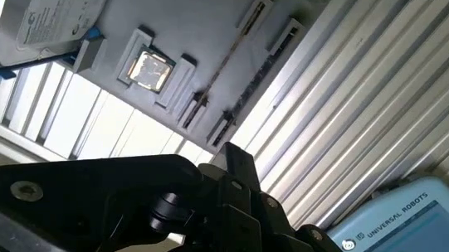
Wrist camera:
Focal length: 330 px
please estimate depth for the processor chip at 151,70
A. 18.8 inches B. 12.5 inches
B
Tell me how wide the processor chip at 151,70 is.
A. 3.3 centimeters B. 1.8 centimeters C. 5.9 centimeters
A
